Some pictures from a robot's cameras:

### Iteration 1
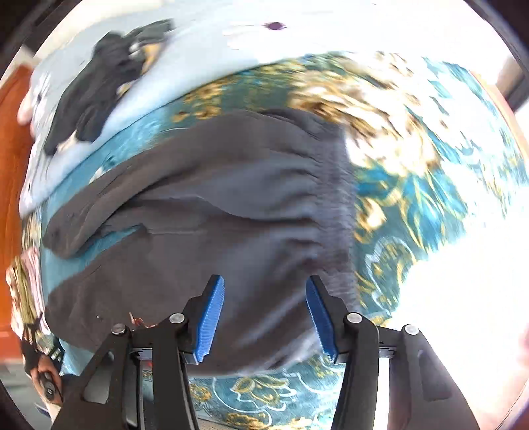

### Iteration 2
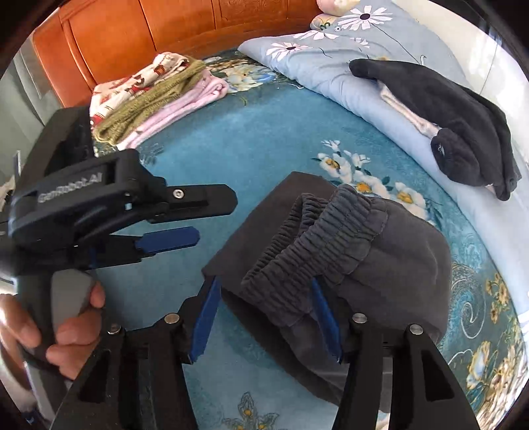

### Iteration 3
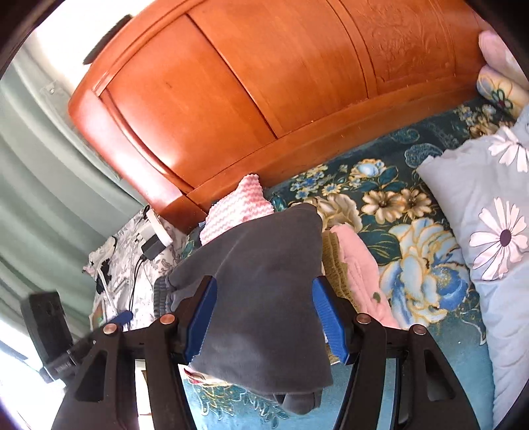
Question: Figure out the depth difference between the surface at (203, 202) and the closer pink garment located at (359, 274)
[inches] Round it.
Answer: About 12 inches

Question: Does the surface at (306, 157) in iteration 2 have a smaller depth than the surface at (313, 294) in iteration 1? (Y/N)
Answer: N

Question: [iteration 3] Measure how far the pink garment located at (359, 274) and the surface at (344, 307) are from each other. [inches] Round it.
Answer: About 8 inches

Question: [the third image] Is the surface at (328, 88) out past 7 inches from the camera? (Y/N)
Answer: Y

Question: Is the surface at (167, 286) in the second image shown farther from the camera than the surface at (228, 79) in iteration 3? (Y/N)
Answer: N

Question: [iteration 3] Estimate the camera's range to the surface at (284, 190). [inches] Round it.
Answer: About 21 inches

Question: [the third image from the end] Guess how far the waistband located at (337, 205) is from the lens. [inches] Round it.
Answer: About 8 inches

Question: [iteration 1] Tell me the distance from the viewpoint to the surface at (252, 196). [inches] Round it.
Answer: About 8 inches

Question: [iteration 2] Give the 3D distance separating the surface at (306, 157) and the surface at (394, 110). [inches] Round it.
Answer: About 9 inches

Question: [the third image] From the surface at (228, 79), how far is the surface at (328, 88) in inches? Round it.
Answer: About 9 inches

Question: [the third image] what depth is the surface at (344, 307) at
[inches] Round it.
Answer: About 3 inches

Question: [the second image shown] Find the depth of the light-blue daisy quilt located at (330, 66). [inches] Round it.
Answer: About 14 inches

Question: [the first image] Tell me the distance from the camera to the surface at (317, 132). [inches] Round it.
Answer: About 9 inches

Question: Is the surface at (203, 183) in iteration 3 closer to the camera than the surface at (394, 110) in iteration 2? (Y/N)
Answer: N

